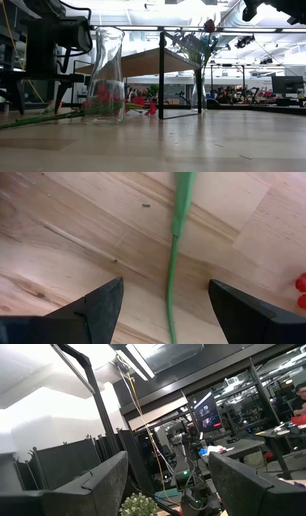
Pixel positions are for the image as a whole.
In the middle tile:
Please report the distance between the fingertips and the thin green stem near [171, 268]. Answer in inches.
Around 0.5 in to the thin green stem near [171, 268].

